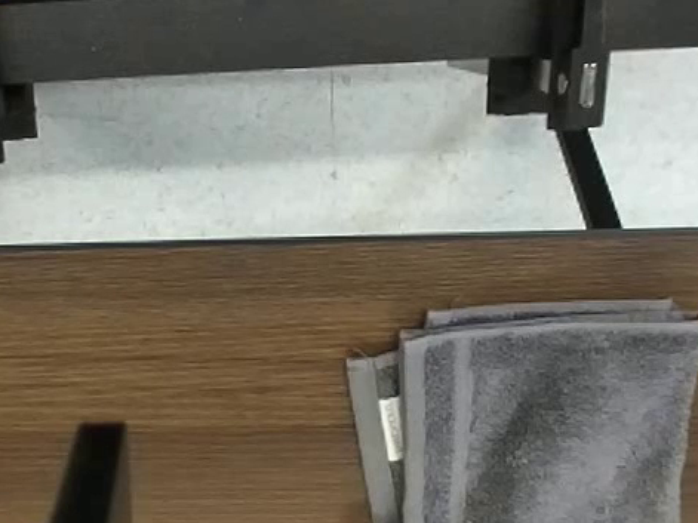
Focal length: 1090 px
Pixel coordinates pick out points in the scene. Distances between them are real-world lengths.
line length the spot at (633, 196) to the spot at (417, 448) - 786 millimetres
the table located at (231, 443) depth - 621 millimetres
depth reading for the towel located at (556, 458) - 607 millimetres
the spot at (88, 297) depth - 589 millimetres
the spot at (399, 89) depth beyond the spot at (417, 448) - 711 millimetres
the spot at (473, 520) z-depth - 619 millimetres
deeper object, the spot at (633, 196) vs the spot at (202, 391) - The spot at (633, 196)
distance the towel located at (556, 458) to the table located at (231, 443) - 182 millimetres
